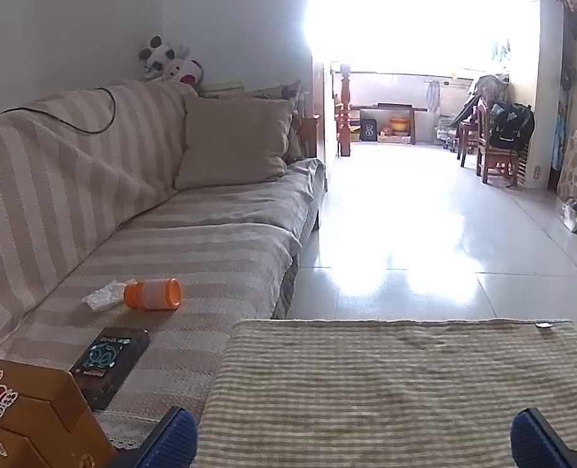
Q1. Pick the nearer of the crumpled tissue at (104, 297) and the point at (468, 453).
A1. The point at (468, 453) sits closer.

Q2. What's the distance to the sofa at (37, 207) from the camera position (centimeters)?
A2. 82.6 cm or so.

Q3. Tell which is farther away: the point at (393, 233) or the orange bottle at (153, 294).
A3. The point at (393, 233), by depth.

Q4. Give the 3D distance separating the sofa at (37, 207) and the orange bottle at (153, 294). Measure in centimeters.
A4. The distance is about 43.0 cm.

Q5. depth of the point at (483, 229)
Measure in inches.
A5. Estimated at 78.2 in.

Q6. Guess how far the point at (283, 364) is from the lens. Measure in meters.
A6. Roughly 0.483 m.

